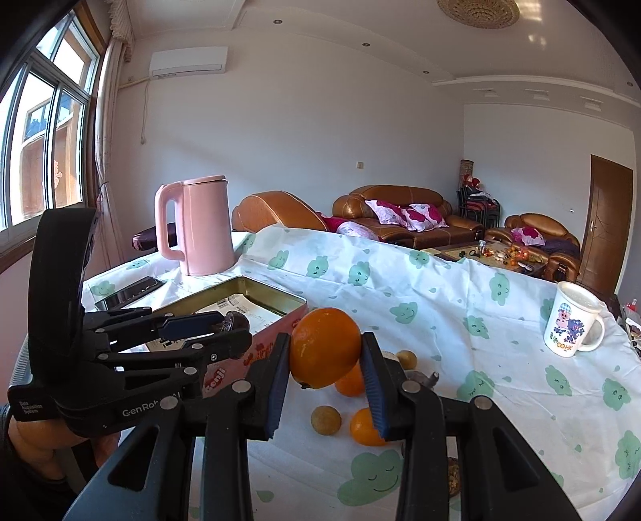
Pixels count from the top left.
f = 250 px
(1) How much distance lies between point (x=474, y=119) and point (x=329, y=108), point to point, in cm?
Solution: About 307.5 cm, straight-line.
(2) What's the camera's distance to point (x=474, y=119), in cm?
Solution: It's about 329.3 cm away.
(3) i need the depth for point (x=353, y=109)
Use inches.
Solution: Point (x=353, y=109) sits about 99.8 in away.
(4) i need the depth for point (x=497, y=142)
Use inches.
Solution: I'd estimate 120.2 in.
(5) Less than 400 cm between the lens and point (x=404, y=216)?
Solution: yep
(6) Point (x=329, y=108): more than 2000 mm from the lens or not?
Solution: yep
